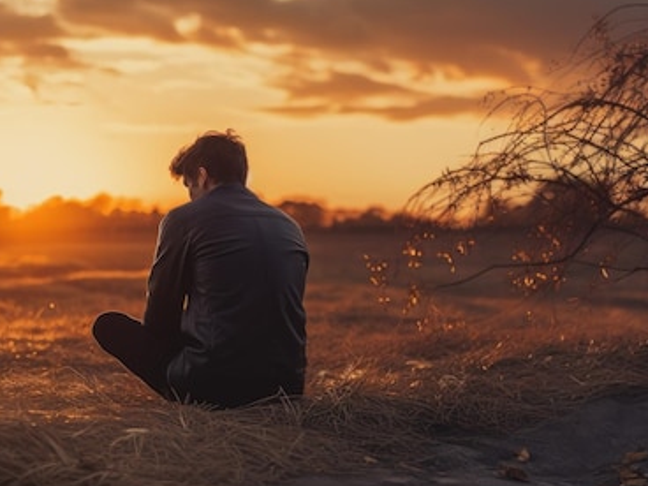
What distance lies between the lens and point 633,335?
1001 cm

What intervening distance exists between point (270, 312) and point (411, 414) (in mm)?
1196

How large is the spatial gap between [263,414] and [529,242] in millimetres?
3517

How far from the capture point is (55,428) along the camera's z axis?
547 cm

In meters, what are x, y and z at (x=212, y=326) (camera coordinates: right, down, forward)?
(-0.65, 0.49, 6.48)

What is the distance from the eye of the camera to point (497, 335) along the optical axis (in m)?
11.8

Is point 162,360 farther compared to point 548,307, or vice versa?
point 548,307

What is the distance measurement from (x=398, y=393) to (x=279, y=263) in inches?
54.9

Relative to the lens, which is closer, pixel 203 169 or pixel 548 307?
pixel 203 169

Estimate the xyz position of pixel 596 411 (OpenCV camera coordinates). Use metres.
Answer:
(1.76, 1.09, 7.37)

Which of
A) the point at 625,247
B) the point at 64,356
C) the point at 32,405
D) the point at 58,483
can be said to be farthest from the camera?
the point at 64,356

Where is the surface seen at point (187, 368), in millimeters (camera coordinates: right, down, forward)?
(-806, 745, 6564)

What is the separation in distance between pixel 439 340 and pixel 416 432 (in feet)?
17.3

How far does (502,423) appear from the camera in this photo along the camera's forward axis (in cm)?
718

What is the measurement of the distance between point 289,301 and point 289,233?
426 mm

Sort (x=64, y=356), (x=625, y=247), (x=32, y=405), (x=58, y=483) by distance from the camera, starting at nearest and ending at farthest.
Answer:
(x=58, y=483) → (x=32, y=405) → (x=625, y=247) → (x=64, y=356)

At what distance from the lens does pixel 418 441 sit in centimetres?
648

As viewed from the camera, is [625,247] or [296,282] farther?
[625,247]

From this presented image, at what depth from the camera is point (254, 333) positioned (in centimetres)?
651

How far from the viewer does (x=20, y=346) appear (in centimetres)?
1176

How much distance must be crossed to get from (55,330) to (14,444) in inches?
345

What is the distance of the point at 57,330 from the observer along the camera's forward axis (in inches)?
534

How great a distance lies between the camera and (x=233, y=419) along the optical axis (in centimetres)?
605
